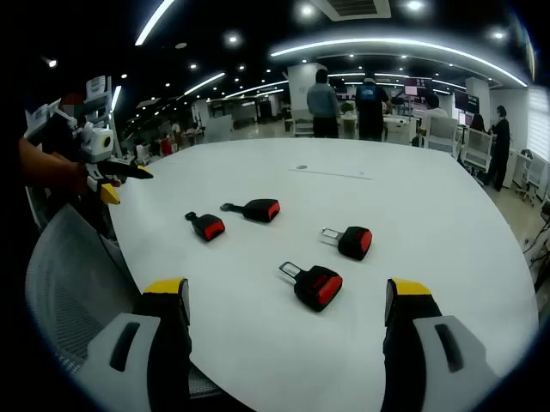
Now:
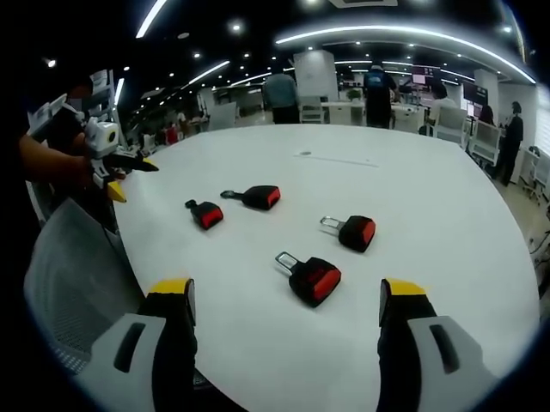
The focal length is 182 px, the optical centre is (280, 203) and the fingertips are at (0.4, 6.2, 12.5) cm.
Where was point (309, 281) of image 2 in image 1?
[313, 288]
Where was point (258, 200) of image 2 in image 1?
[258, 213]
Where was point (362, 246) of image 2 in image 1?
[360, 255]
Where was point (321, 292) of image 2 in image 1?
[325, 297]
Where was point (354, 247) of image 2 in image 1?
[352, 256]
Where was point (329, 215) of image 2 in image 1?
[328, 226]
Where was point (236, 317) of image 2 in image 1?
[242, 323]
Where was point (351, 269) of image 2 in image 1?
[351, 276]
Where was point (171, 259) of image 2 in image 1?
[172, 270]
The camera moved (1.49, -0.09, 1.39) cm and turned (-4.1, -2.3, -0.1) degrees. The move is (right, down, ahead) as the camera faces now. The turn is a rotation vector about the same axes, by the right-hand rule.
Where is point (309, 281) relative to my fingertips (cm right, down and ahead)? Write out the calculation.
In image 1: (313, 288)
Lens distortion: too large to triangulate
Depth by eye: about 19.5 cm
Right of the camera: about 3.4 cm
Down from the camera: about 9.1 cm
From the fingertips = (right, down, depth) - fingertips = (3.4, 9.1, 19.5) - (0.4, 6.2, 12.5) = (3.0, 2.9, 7.0) cm
Between the fingers? no
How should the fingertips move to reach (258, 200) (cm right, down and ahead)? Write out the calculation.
In image 1: (258, 213)
Lens distortion: small
With the camera's turn undone = (258, 213) rotated by (4.1, 2.3, 0.1) degrees = (265, 200)
Shift in x = 265 - 258 = 7 px, too small to triangulate
Depth by eye: about 37.2 cm
Right of the camera = (x - centre x) * depth / focal length = (258 - 280) * 37.2 / 182 = -4.5 cm
Down from the camera = (y - centre y) * depth / focal length = (200 - 203) * 37.2 / 182 = -0.6 cm
From the fingertips = (right, down, depth) - fingertips = (-4.5, -0.6, 37.2) - (0.4, 6.2, 12.5) = (-4.9, -6.8, 24.7) cm
Between the fingers? no
